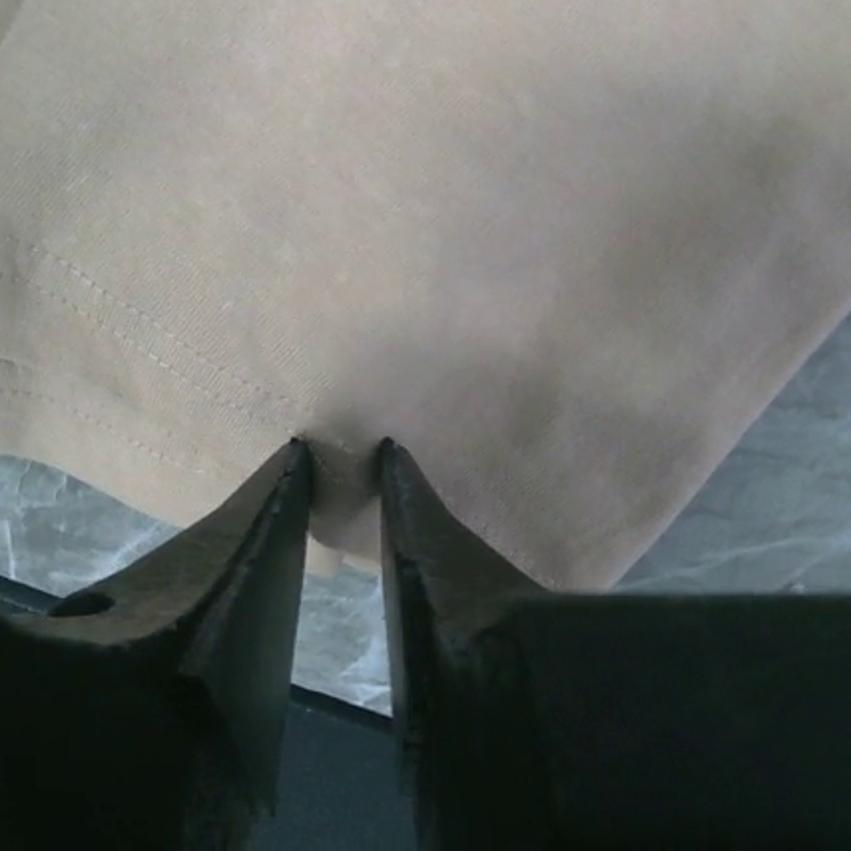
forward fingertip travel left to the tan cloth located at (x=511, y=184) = 26 millimetres
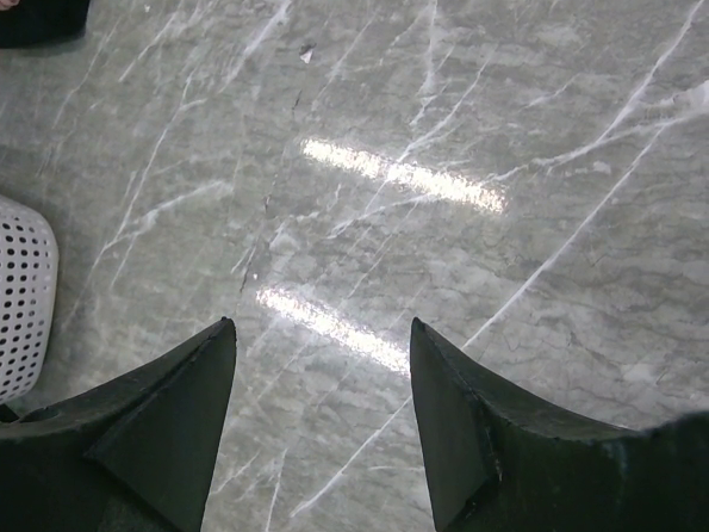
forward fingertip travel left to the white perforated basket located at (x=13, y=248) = 190 millimetres
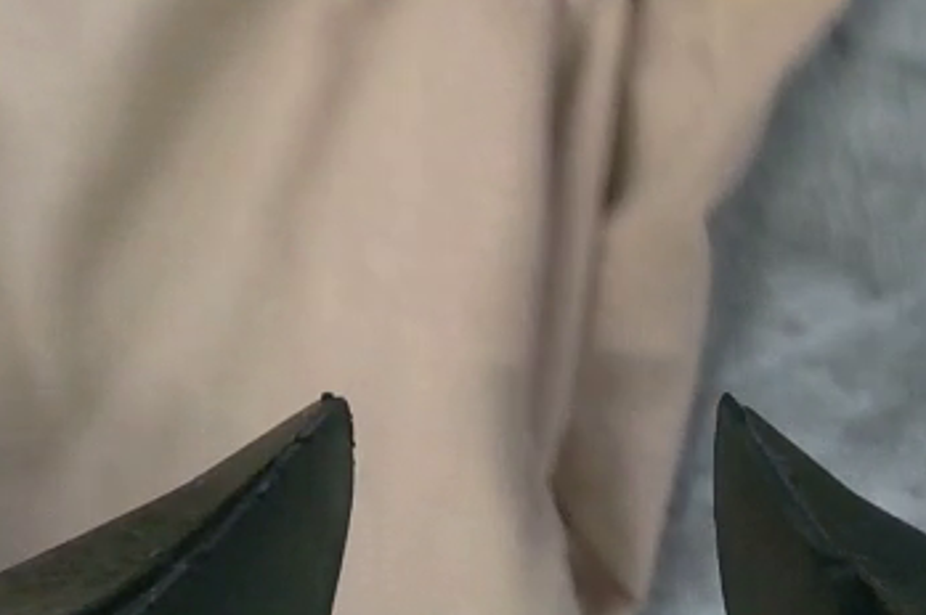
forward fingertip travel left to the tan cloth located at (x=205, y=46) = 81 millimetres
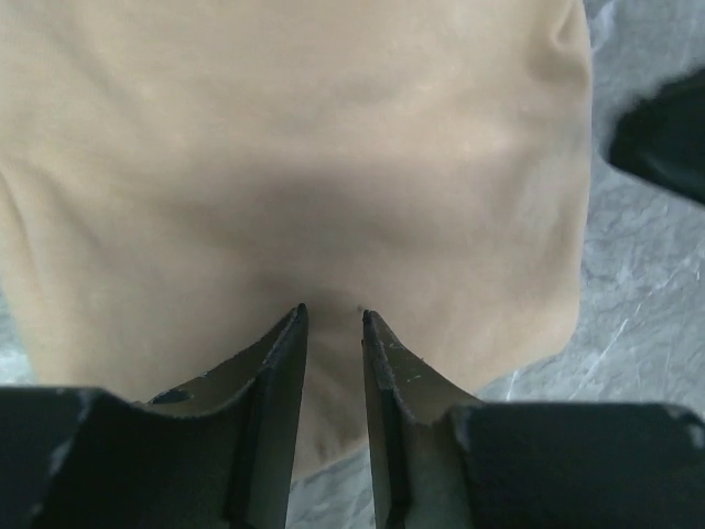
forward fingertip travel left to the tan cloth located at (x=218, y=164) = 22 millimetres
